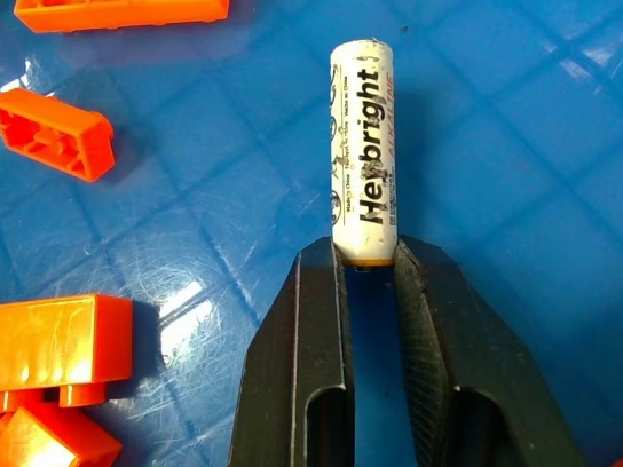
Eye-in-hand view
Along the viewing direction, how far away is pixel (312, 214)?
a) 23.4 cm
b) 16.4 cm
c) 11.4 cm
c
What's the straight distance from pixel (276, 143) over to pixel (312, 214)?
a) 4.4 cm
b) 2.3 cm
b
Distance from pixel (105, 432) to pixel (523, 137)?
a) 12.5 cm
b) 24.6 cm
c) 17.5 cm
a
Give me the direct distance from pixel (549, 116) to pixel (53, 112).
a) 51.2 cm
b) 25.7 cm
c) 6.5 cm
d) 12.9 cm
d
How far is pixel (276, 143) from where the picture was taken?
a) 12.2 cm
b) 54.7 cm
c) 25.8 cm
a
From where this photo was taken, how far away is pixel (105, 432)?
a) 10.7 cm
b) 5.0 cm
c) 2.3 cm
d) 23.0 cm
a
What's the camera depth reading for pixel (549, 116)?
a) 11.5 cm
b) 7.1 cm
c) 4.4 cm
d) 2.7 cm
a
